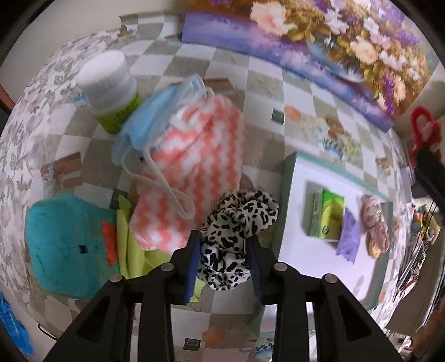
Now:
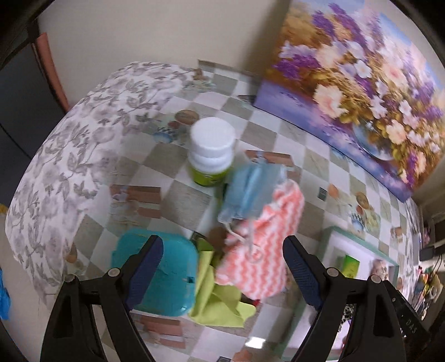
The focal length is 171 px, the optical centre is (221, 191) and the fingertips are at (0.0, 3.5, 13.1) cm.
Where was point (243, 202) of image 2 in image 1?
[141, 131]
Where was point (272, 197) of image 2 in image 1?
[180, 114]
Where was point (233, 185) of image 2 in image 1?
[130, 117]
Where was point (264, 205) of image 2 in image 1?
[167, 127]
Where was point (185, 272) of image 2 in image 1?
[75, 240]
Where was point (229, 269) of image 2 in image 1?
[139, 226]
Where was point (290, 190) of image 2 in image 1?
[209, 102]
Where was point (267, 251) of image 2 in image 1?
[198, 194]
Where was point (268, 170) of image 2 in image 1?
[178, 89]
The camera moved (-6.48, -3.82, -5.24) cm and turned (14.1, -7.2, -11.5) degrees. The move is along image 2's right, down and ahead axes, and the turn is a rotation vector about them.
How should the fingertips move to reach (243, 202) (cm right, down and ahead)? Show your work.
Match in image 1: (141, 131)
Lens distortion: too large to triangulate
Estimated depth ≈ 18.4 cm
Right of the camera = (x - centre x) × depth / focal length = (243 - 221) × 18.4 / 171 = 2.4 cm
Down from the camera = (y - centre y) × depth / focal length = (202 - 191) × 18.4 / 171 = 1.2 cm
From the fingertips = (right, down, depth) - fingertips = (2.4, 1.2, 18.4) - (0.0, 3.5, 13.1) = (2.4, -2.3, 5.3) cm
Between the fingers? no
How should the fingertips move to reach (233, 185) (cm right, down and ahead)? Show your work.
Match in image 1: (130, 117)
Lens distortion: too large to triangulate
Estimated depth ≈ 20.0 cm
Right of the camera = (x - centre x) × depth / focal length = (233 - 221) × 20.0 / 171 = 1.4 cm
Down from the camera = (y - centre y) × depth / focal length = (185 - 191) × 20.0 / 171 = -0.7 cm
From the fingertips = (right, down, depth) - fingertips = (1.4, -0.7, 20.0) - (0.0, 3.5, 13.1) = (1.4, -4.2, 6.9) cm
Between the fingers? no
